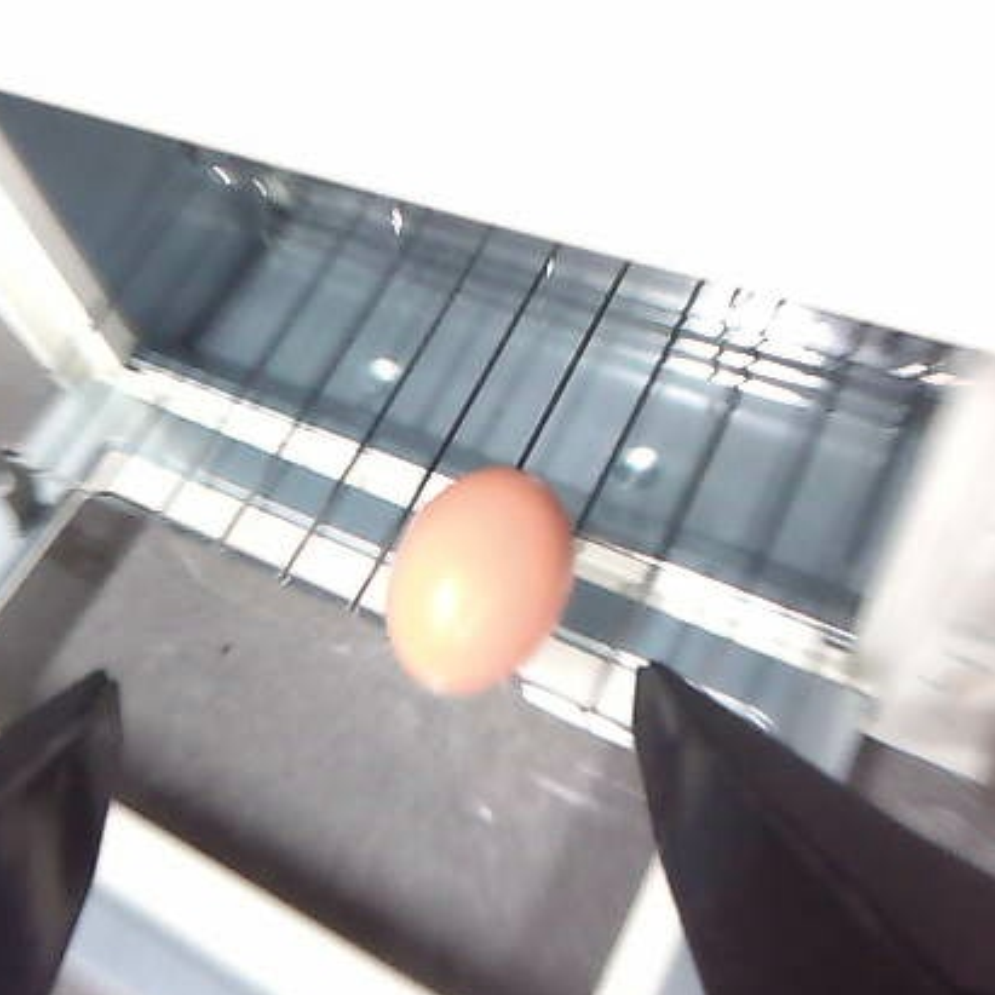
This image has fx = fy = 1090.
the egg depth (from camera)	0.28 m
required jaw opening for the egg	0.06 m
